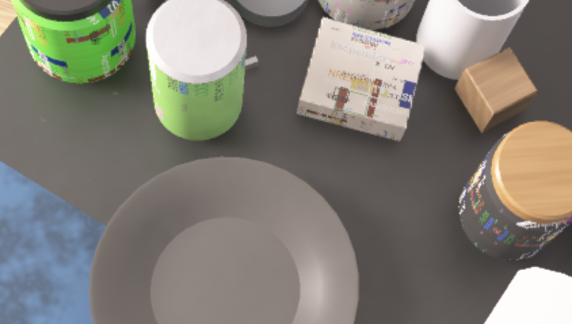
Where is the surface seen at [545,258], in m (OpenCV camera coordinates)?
(0.197, 0.073, 0.855)

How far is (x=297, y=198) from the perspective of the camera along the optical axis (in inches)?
33.05

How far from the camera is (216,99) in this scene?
0.791 metres

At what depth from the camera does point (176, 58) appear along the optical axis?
756 millimetres

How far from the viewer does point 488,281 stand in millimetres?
847

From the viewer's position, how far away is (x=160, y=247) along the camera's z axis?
835 mm

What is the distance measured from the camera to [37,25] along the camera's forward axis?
78.3 cm

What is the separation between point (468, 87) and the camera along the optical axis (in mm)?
865

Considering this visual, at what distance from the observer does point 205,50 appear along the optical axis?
75.9 centimetres

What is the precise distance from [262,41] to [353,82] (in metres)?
0.086

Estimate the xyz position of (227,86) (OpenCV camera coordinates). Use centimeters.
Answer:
(-4.0, -5.2, 77.9)

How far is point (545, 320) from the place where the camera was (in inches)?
24.47

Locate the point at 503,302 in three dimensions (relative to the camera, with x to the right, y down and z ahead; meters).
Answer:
(0.126, 0.082, 0.658)
